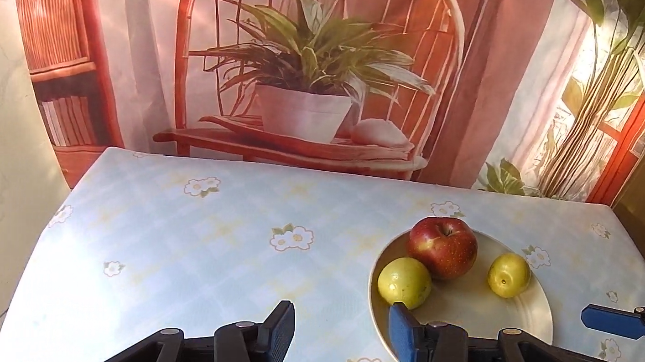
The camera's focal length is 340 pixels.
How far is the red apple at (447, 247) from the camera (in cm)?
32.5
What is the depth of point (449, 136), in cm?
52.9
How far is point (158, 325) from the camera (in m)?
0.265
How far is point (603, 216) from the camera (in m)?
0.493
